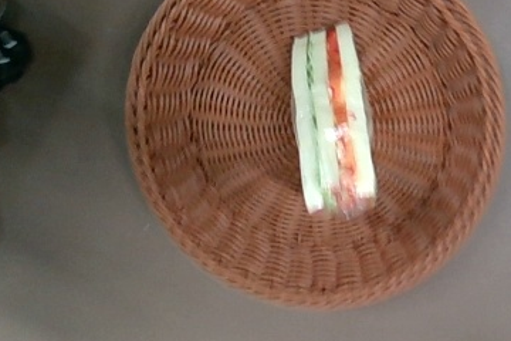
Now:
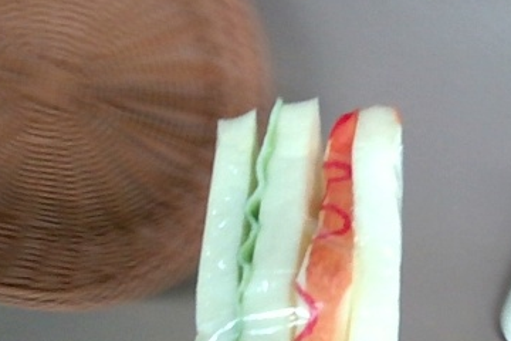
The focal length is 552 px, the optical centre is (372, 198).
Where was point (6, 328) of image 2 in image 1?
[200, 297]
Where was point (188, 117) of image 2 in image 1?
[414, 177]
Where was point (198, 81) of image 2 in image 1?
[433, 154]
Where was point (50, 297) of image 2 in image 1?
[274, 290]
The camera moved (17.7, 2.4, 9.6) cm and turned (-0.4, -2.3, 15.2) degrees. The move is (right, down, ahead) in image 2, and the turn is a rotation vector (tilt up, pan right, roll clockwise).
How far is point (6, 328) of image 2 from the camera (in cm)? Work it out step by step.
Match in image 1: (200, 297)
Lens distortion: small
With the camera's turn undone = (200, 297) rotated by (0.4, 2.3, -15.2) degrees = (255, 330)
Shift in x = 255 - 6 = 249 px
Pixels from centre = 255 - 372 = -117 px
Depth = (focal length · move right - pixels from centre · move ahead) / shift = (552 · 17.7 - (-117) · 9.6) / 249 = (9770.4 - (-1123.2)) / 249 = 10893.6 / 249 = 43.7 cm
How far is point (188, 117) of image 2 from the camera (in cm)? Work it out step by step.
Match in image 1: (414, 177)
Lens distortion: small
With the camera's turn undone = (414, 177) rotated by (0.4, 2.3, -15.2) degrees = (429, 160)
Shift in x = 429 - 188 = 241 px
Pixels from centre = 429 - 372 = 57 px
Depth = (focal length · move right - pixels from centre · move ahead) / shift = (552 · 17.7 - 57 · 9.6) / 241 = (9770.4 - 547.2) / 241 = 9223.2 / 241 = 38.3 cm
